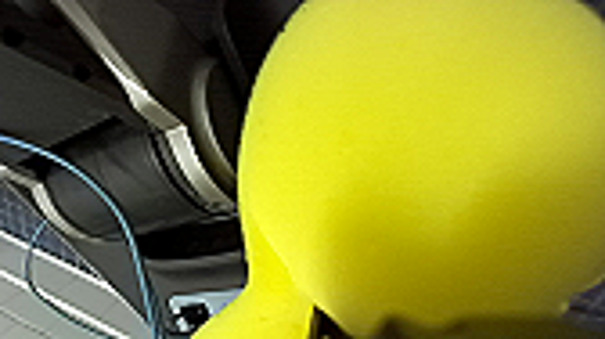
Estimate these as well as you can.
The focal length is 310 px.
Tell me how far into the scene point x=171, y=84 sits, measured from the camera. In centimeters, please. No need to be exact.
19 cm
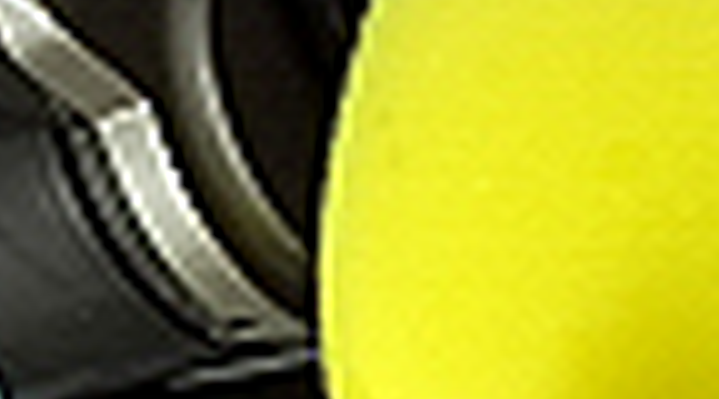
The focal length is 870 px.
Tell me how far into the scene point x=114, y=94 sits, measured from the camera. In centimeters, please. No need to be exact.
20 cm
